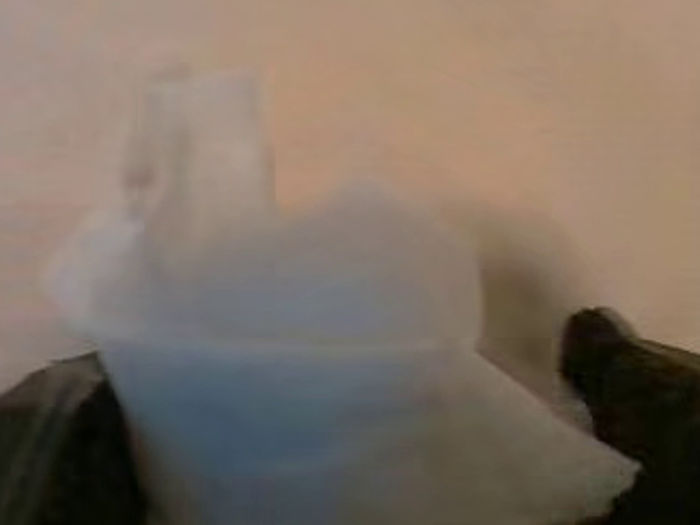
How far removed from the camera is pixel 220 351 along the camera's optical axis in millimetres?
77

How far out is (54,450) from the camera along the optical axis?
6.7 cm

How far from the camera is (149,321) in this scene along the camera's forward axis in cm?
8.0

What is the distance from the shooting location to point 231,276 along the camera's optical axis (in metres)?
0.08

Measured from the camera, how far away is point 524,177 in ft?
0.36

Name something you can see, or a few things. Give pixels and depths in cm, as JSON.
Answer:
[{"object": "crumpled white tissue", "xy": [306, 452], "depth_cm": 7.8}]

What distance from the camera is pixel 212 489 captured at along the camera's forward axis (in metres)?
0.08

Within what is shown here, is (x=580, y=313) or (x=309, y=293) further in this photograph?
(x=580, y=313)

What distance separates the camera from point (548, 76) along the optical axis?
118 mm

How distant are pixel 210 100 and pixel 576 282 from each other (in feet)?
0.16

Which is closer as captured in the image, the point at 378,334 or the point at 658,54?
the point at 378,334

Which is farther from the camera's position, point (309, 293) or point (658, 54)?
point (658, 54)

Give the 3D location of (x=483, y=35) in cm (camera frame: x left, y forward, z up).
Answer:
(-1.8, 12.0, 3.0)

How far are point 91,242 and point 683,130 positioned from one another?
0.08m

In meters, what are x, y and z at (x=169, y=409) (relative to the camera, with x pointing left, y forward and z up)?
(0.017, 0.078, -0.014)

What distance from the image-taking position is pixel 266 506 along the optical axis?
0.08m

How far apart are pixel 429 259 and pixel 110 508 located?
0.04 meters
